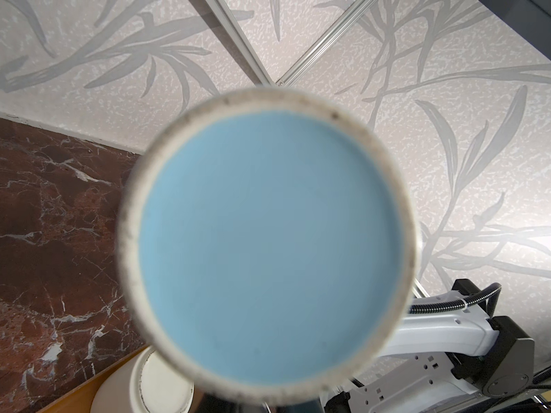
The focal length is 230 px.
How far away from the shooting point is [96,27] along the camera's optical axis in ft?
1.26

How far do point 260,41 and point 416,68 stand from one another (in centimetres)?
47.0

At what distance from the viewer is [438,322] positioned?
30.2cm

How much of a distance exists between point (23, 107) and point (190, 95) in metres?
0.35

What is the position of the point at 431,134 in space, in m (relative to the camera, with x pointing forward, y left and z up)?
(0.707, -0.450, 0.196)

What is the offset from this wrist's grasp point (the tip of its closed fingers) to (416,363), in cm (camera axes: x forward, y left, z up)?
(29.3, -23.1, -18.4)

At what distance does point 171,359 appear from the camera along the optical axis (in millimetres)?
72

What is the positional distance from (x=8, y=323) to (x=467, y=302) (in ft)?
1.82

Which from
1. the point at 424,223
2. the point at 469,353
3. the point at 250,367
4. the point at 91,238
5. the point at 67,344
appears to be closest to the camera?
the point at 250,367

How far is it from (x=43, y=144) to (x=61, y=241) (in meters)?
0.19

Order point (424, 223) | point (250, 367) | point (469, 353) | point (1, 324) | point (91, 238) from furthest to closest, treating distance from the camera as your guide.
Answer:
1. point (424, 223)
2. point (91, 238)
3. point (469, 353)
4. point (1, 324)
5. point (250, 367)

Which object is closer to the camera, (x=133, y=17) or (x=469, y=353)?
(x=469, y=353)

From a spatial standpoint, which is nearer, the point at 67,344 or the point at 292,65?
the point at 67,344

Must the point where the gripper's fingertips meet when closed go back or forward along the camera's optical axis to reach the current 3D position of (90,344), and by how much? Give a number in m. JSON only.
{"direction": "forward", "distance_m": 0.191}

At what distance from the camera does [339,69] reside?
2.582ft

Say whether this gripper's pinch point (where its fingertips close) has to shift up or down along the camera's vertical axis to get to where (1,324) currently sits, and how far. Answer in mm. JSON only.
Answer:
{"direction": "down", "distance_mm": 68}

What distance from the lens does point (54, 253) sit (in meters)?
0.31

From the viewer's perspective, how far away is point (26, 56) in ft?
1.15

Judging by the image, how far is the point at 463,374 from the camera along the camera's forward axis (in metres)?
0.34

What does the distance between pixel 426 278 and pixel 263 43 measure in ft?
2.57

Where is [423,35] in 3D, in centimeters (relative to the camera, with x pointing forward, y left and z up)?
(71.3, -43.1, 47.0)

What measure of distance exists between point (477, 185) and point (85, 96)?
981 millimetres

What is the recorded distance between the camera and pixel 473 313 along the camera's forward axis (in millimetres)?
316

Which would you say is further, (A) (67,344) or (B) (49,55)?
(B) (49,55)

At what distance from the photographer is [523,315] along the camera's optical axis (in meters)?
0.64

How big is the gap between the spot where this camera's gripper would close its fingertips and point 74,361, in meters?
0.31

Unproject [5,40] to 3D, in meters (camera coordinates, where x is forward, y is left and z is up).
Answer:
(0.323, 0.410, 0.235)
